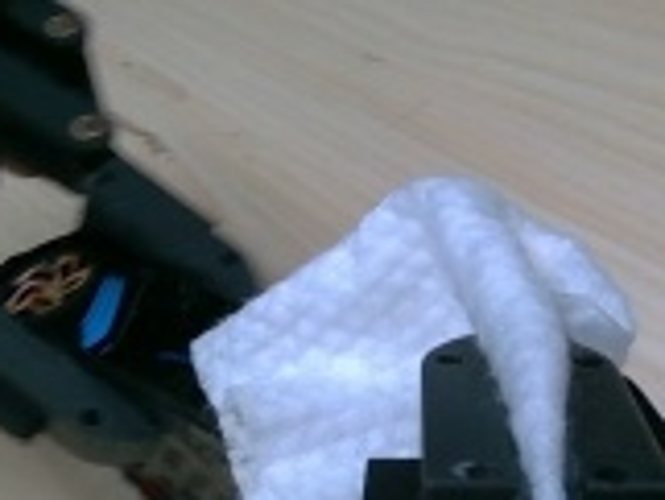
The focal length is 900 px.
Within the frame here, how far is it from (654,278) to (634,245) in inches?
0.52

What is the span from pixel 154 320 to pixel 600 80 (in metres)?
0.18

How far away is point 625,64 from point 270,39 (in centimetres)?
15.4

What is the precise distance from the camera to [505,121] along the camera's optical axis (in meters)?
0.29

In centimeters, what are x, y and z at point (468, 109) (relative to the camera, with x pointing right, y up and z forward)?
(4.5, 4.6, 29.9)

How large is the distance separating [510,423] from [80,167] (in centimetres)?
11.9

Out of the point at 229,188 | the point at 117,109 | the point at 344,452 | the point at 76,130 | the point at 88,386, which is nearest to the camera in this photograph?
the point at 344,452

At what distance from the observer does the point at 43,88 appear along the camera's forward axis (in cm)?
17.9

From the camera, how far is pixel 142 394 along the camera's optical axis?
16.1 cm

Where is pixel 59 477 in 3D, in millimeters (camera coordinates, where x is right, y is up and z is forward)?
(-68, -57, 228)

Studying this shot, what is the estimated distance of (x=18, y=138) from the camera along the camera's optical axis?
7.16 inches

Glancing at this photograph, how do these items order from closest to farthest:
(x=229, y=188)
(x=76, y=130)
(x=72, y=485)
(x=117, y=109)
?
(x=76, y=130) < (x=72, y=485) < (x=229, y=188) < (x=117, y=109)

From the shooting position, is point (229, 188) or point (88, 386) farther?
point (229, 188)

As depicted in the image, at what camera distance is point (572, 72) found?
0.29 metres

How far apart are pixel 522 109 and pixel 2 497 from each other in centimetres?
18.9

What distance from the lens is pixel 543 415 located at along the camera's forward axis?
0.09 meters

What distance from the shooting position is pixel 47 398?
15.2cm

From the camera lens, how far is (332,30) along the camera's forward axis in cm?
37.2

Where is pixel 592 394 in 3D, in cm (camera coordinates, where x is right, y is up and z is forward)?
(2.7, -1.5, 8.8)

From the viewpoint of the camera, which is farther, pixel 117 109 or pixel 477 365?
pixel 117 109

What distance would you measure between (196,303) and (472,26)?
0.674ft

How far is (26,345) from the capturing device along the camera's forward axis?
155 mm

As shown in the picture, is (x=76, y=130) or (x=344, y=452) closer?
(x=344, y=452)
